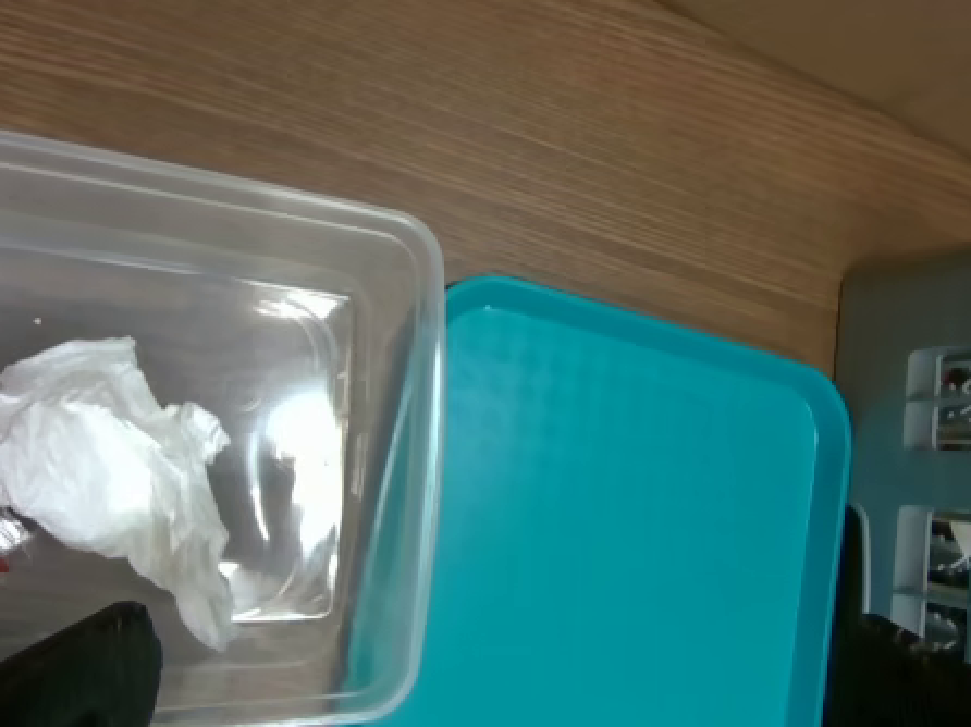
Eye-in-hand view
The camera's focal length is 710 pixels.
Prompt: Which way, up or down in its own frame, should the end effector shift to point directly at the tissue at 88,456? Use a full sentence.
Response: For pointing at the tissue at 88,456, the required vertical shift in the gripper's frame is down.

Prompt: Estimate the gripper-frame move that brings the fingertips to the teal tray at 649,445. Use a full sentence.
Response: The hand-frame displacement from the fingertips to the teal tray at 649,445 is 8.9 centimetres to the right, 14.1 centimetres down and 29.3 centimetres forward.

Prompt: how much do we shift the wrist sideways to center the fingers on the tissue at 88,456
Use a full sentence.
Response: Relative to the jaws, the side-to-side position of the tissue at 88,456 is 15.3 centimetres to the left.

